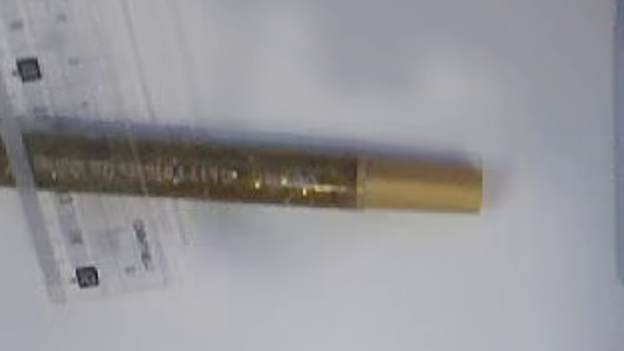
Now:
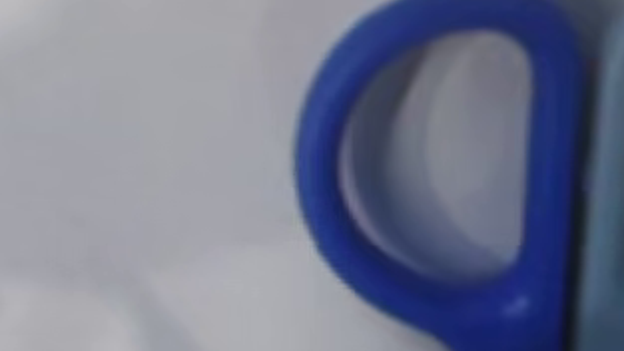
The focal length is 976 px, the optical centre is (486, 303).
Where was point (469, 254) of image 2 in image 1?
out of view
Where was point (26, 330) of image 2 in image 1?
out of view
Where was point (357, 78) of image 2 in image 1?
out of view
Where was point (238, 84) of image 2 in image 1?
out of view
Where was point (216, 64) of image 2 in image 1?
out of view
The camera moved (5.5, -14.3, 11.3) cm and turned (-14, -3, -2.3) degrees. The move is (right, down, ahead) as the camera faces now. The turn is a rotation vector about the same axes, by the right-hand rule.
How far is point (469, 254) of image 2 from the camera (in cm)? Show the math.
Same point in image 1: out of view, so can't triangulate
Estimated depth: about 10.1 cm
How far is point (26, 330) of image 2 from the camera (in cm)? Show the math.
Same point in image 1: out of view, so can't triangulate
Estimated depth: about 10.7 cm
